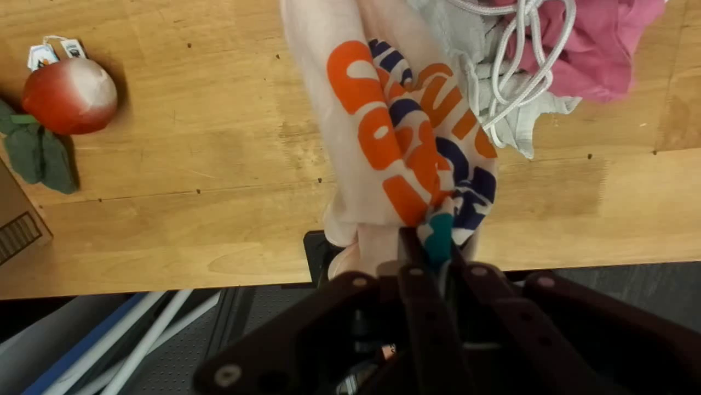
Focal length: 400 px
Quick one: the spot at (480,83) or the spot at (648,324), which is farther out from the camera? Answer in a sentence.
=> The more distant is the spot at (480,83).
Determine whether the toy located at (72,99) or the spot at (439,73) is closer to the camera. Tell me briefly.
=> the spot at (439,73)
how about the off-white cloth located at (523,123), is it farther than 0.8 metres from the camera
(Y/N)
=> N
Check whether the distance from the camera to the spot at (617,114) is below 0.2 metres. (Y/N)
=> N
Which is the more distant of the spot at (476,176) and the spot at (153,240)? Tell me briefly.
=> The spot at (153,240), I'd say.
